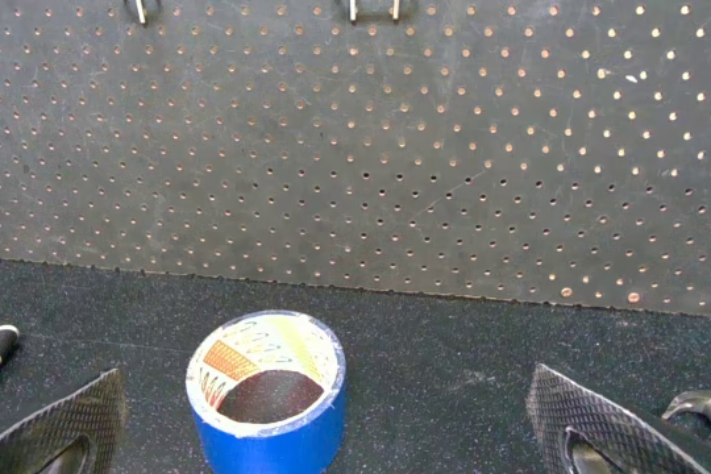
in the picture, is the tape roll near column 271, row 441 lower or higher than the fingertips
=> lower
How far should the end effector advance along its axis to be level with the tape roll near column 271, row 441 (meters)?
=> 0.060m
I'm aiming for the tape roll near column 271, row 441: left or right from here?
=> left
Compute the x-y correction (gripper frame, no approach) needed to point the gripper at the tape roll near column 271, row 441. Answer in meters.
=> left 0.028m, then down 0.106m
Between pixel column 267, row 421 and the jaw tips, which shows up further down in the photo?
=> pixel column 267, row 421
